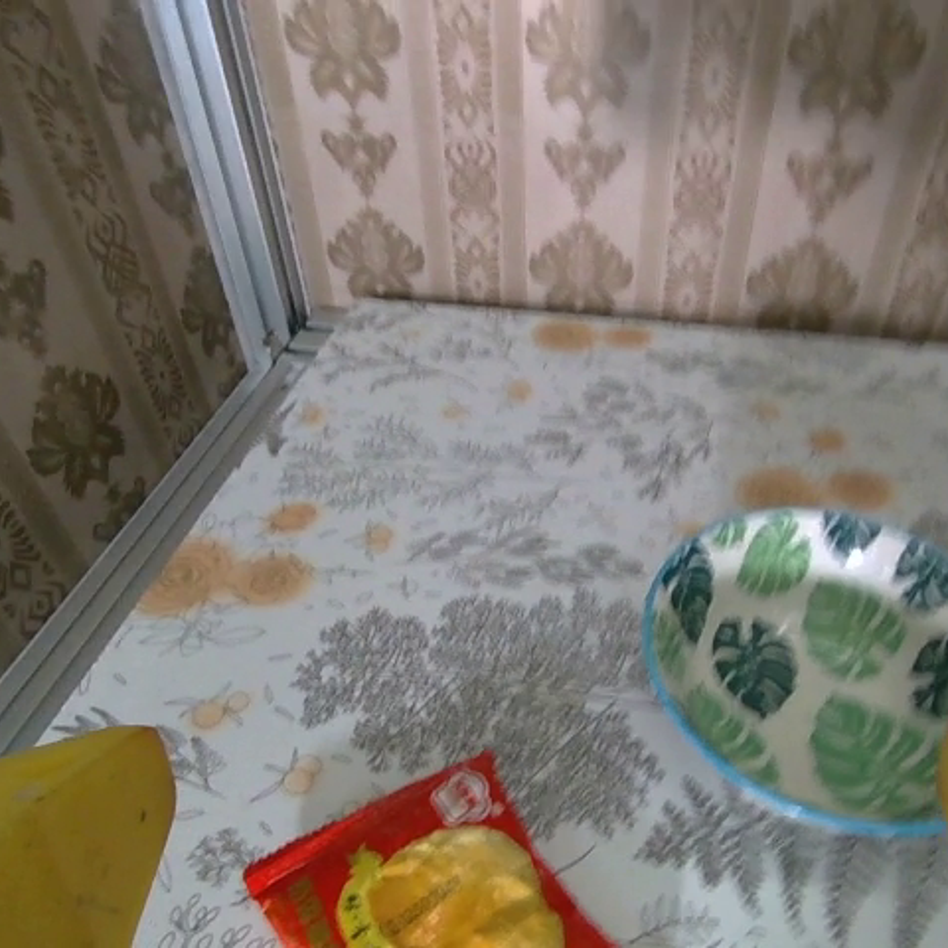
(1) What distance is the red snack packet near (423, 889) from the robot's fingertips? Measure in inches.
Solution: 6
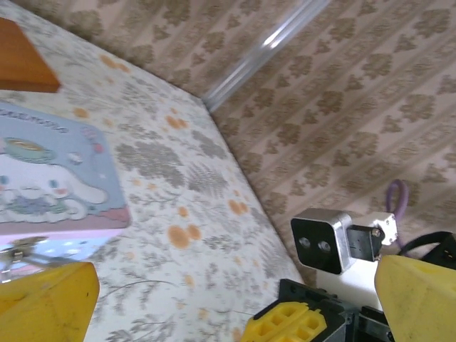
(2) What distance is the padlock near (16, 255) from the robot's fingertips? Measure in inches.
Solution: 8
